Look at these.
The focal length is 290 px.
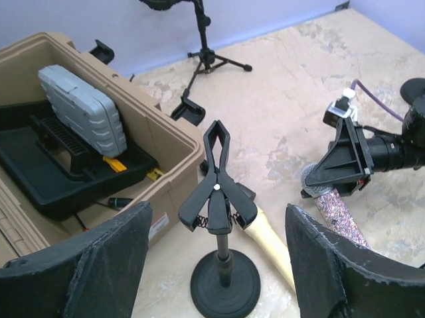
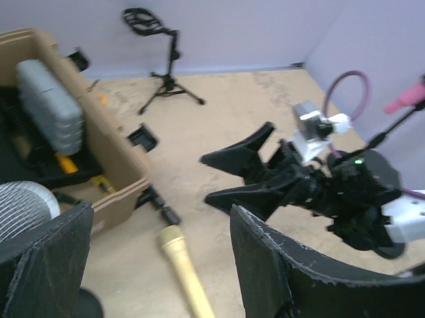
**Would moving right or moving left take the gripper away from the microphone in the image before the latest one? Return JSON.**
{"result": "left"}

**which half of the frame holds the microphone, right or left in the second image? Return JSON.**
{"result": "left"}

